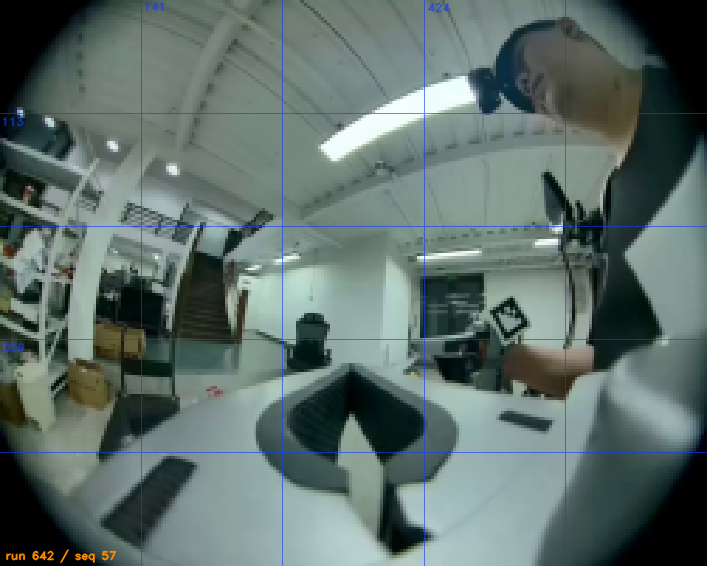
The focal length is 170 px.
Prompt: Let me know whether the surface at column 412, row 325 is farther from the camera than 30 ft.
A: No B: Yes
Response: A

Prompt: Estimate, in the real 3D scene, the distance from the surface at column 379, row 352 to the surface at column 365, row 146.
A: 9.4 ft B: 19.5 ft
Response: A

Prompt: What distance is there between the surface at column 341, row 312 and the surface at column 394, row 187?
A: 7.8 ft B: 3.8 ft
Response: A

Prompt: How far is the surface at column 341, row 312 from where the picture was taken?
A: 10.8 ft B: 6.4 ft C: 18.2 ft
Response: A

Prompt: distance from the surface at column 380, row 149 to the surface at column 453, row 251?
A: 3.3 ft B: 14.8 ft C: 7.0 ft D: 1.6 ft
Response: C

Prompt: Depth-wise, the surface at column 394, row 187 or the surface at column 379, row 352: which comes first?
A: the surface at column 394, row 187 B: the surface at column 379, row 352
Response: A

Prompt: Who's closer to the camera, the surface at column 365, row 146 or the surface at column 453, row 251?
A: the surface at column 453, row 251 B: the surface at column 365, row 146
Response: B

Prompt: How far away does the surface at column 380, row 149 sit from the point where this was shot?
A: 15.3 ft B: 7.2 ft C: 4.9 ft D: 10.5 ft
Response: C

